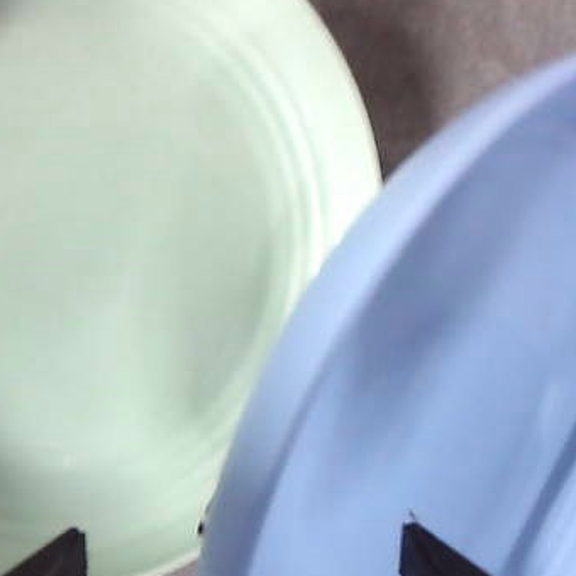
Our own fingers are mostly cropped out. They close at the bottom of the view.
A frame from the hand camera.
measured fingertip distance to the green plate seen at (7,253) (cm): 14.2
